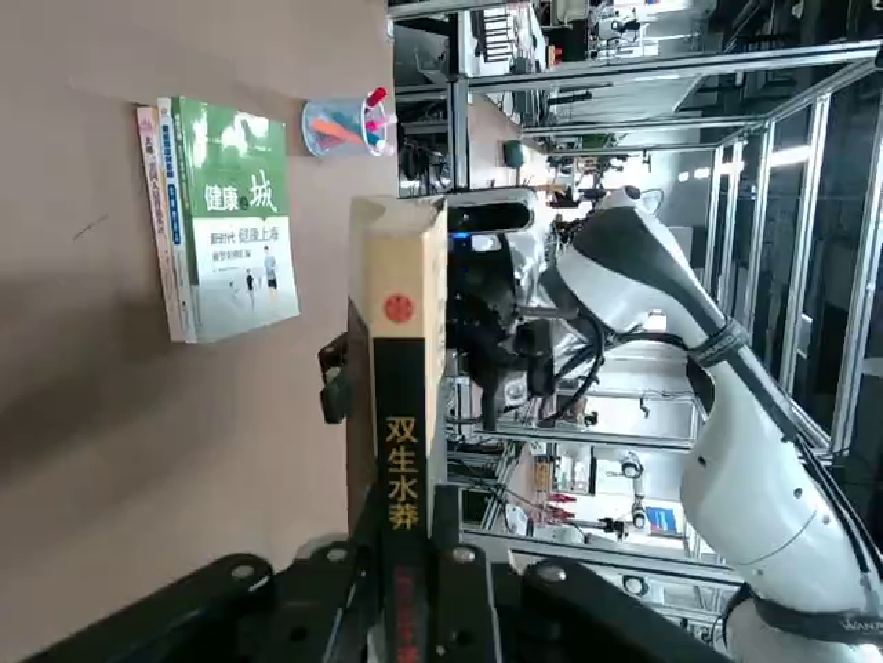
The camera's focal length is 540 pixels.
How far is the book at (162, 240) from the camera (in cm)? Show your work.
True span: about 22.7 cm
Edges: (146, 107), (174, 340)
Apparent span = sqrt((174 - 146)^2 + (340 - 107)^2) = 235 px
Depth = focal length * true span / apparent span = 540 * 22.7 / 235 = 52.2 cm
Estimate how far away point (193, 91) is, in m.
0.574
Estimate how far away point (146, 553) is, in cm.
53.6
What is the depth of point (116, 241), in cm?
48.9
